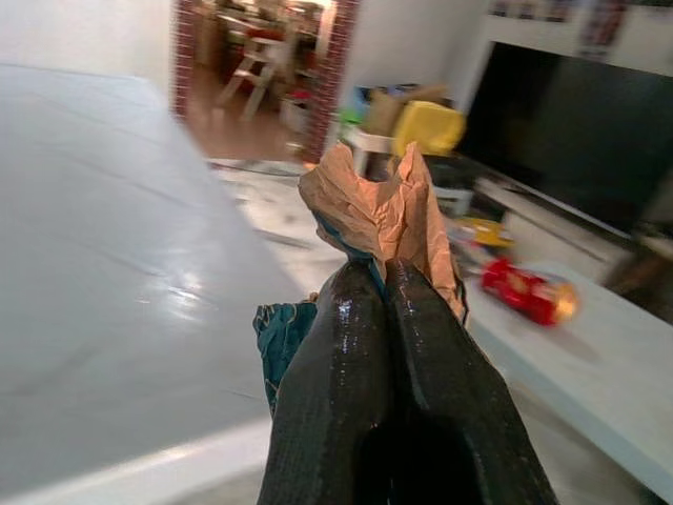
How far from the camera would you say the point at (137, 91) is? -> 82.8 centimeters.
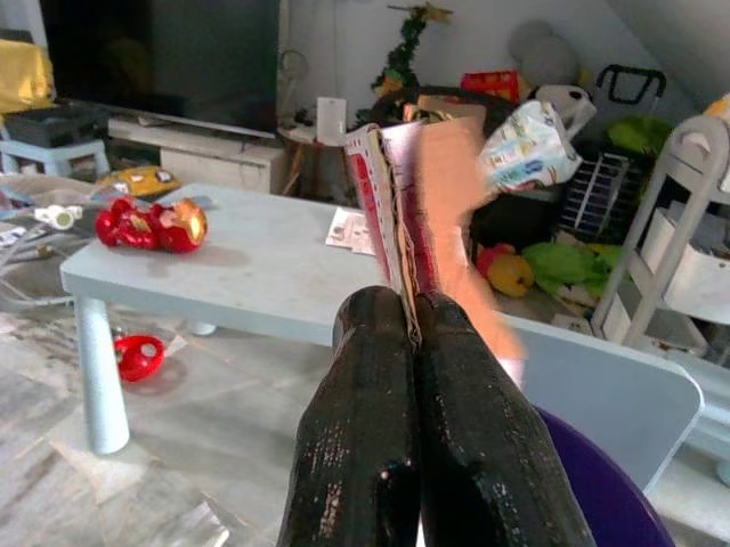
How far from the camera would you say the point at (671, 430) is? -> 48.8 centimeters.
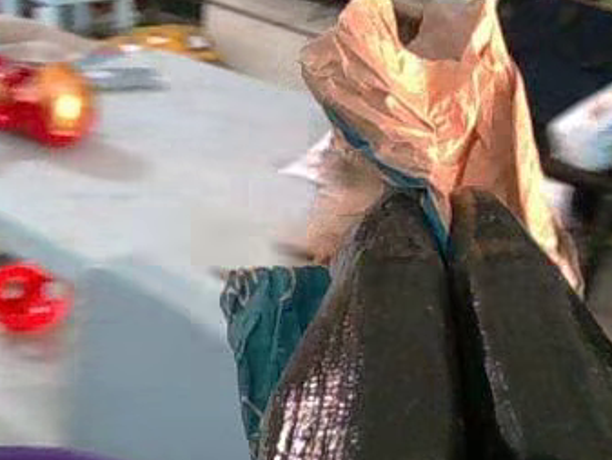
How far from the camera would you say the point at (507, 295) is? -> 6.8 centimeters.
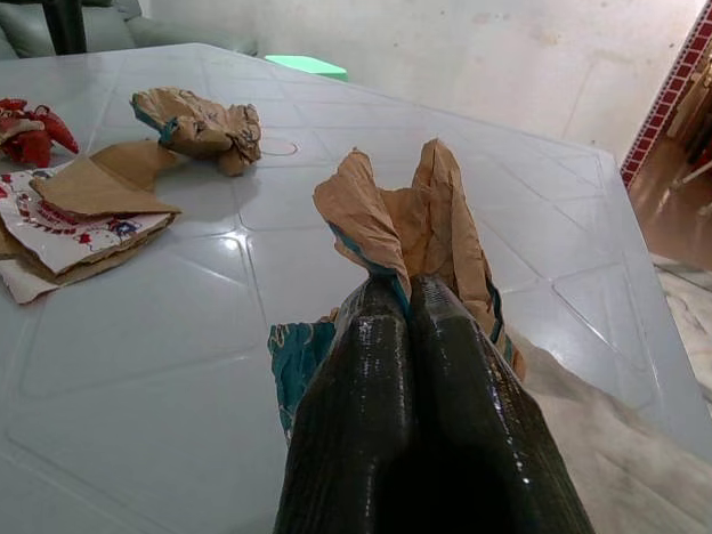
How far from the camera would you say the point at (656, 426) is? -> 23.4 centimeters.
